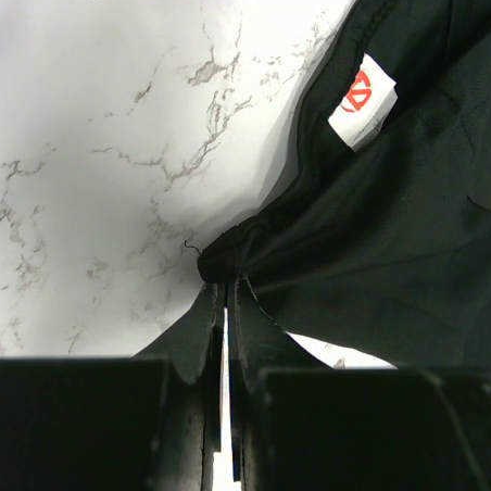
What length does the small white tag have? ~1.2in
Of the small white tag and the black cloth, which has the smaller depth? the small white tag
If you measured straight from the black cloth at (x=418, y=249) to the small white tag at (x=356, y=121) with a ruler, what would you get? ~2.7in
